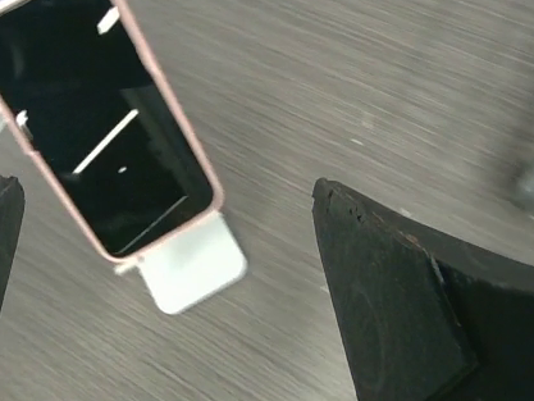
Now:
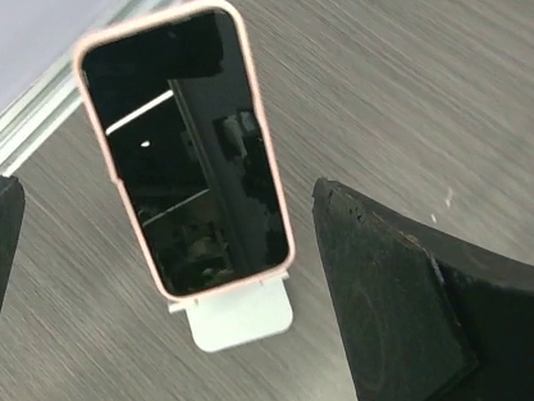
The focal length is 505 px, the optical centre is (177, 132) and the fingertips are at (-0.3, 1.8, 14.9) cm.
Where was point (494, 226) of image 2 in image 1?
[413, 136]
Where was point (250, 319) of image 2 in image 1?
[203, 272]
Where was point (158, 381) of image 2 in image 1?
[132, 354]
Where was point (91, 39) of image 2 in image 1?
out of view
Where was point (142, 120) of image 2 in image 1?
[44, 91]
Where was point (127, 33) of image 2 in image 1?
[6, 9]
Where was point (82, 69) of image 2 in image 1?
out of view
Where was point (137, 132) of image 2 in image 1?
[45, 106]
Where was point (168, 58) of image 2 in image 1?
[50, 26]
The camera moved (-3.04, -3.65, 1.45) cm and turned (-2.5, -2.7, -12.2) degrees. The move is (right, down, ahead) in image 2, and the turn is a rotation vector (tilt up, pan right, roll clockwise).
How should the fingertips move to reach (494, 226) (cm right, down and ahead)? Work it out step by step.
Match in image 1: (413, 136)
Lens distortion: small
With the camera's turn undone = (413, 136) rotated by (2.5, 2.7, 12.2) degrees = (438, 167)
Disparity in y = 167 - 226 = -59 px
Pixels from centre = 167 - 132 = 35 px
Depth = (focal length × move down - pixels from centre × move ahead) / disparity = (505 × (-3.65) - 35 × 1.45) / (-59) = (-1843.25 - 50.75) / (-59) = -1894 / (-59) = 32.1 cm
Right of the camera ≈ 20.5 cm
Down from the camera ≈ 6.0 cm
Offset = (right, down, depth) - fingertips = (20.5, 6.0, 32.1) - (-0.3, 1.8, 14.9) = (20.8, 4.2, 17.2) cm
Is that point where the fingertips would close? no
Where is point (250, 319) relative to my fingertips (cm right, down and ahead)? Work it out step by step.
Match in image 1: (203, 272)
Lens distortion: small
With the camera's turn undone = (203, 272) rotated by (2.5, 2.7, 12.2) degrees = (199, 254)
Disparity in y = 254 - 319 = -65 px
Pixels from centre = 254 - 132 = 122 px
Depth = (focal length × move down - pixels from centre × move ahead) / disparity = (505 × (-3.65) - 122 × 1.45) / (-65) = (-1843.25 - 176.9) / (-65) = -2020.15 / (-65) = 31.1 cm
Right of the camera = (x - centre x) × depth / focal length = (250 - 177) × 31.1 / 505 = 4.5 cm
Down from the camera = (y - centre y) × depth / focal length = (319 - 132) × 31.1 / 505 = 11.5 cm
Offset = (right, down, depth) - fingertips = (4.5, 11.5, 31.1) - (-0.3, 1.8, 14.9) = (4.8, 9.7, 16.2) cm
Is that point where the fingertips would close? no
